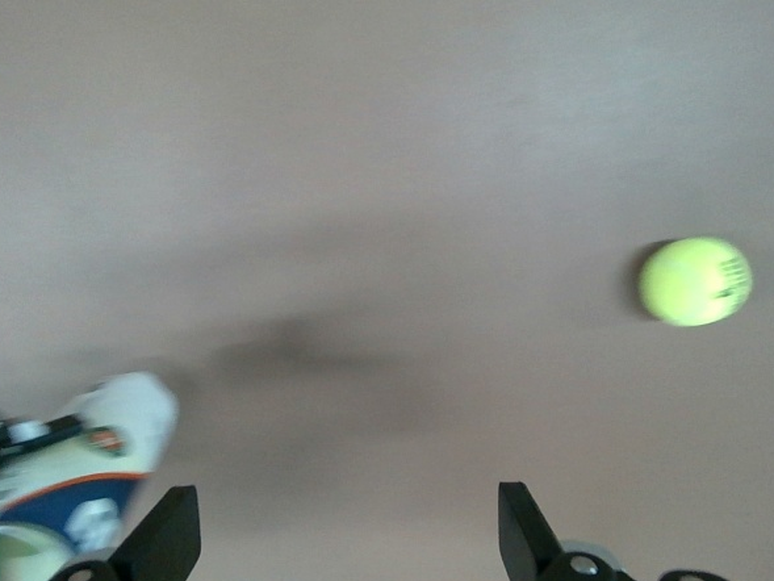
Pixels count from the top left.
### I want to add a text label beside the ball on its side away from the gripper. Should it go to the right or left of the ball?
right

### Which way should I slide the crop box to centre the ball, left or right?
right

